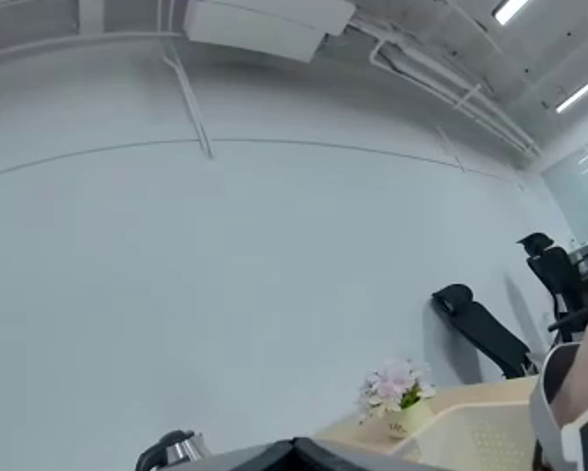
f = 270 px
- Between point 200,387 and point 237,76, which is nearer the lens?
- That would be point 200,387.
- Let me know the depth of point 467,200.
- Approximately 210.5 cm.
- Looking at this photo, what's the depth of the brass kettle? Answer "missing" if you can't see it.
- missing
